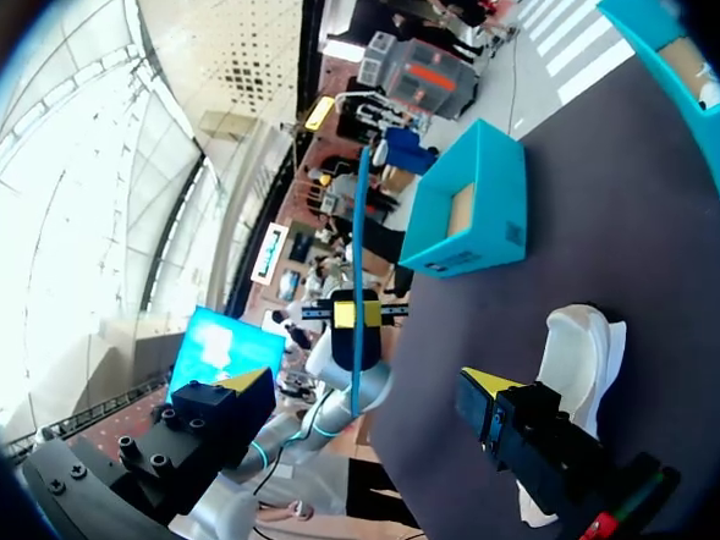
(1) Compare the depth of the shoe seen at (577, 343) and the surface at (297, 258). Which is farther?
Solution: surface at (297, 258)
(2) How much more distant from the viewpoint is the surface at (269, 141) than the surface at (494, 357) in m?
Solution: 5.64
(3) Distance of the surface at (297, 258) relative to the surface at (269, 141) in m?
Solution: 3.42
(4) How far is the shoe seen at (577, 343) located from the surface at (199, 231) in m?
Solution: 6.74
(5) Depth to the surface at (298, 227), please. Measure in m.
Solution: 7.23
